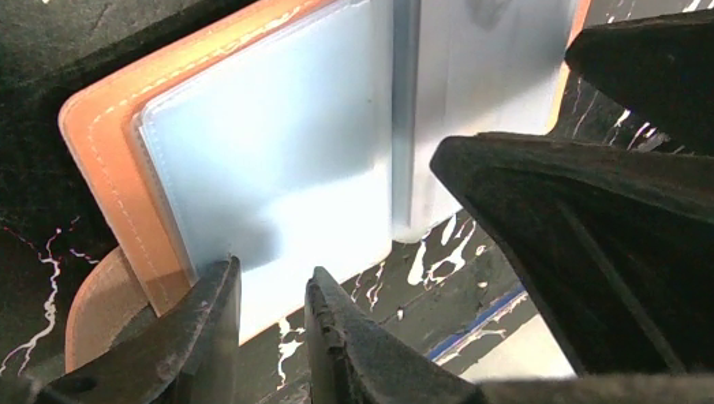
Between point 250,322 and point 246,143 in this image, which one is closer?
point 246,143

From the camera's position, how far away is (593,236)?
125mm

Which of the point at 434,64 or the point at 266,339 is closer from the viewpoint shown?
the point at 434,64

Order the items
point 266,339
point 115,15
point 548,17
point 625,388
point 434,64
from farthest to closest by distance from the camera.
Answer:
point 266,339 > point 548,17 > point 434,64 > point 115,15 > point 625,388

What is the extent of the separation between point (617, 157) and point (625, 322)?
0.117 ft

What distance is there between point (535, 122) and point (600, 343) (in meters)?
0.087

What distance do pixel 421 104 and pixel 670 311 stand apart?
0.070 metres

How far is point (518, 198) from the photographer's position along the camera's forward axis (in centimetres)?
13.4

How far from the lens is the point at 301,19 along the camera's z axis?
0.113 metres

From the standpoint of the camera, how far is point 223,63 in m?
0.105

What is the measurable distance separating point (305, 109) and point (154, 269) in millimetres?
48

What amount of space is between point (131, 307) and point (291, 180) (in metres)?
0.048

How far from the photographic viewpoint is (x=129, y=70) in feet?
0.318

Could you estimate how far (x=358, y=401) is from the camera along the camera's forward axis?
0.067 m

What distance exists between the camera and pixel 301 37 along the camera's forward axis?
0.114 meters

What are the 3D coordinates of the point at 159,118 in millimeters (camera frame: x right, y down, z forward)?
(-35, -15, 102)

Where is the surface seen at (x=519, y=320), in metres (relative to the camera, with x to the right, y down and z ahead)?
(0.102, 0.075, 0.393)

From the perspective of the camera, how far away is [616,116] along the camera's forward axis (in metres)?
0.292

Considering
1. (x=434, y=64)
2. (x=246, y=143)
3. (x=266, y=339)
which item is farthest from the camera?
(x=266, y=339)

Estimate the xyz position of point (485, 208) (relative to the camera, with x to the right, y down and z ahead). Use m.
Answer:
(0.029, 0.001, 0.143)

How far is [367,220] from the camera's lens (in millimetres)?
172

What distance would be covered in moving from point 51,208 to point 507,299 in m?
0.292

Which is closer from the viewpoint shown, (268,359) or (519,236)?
(519,236)
